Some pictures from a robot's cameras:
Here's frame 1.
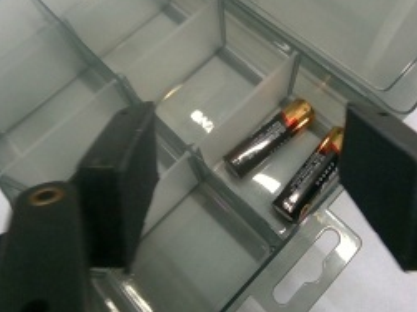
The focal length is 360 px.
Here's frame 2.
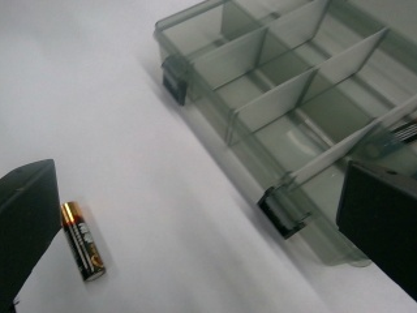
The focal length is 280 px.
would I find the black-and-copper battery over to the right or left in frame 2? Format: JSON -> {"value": "left"}
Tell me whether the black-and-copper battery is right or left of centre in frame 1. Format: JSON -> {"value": "right"}
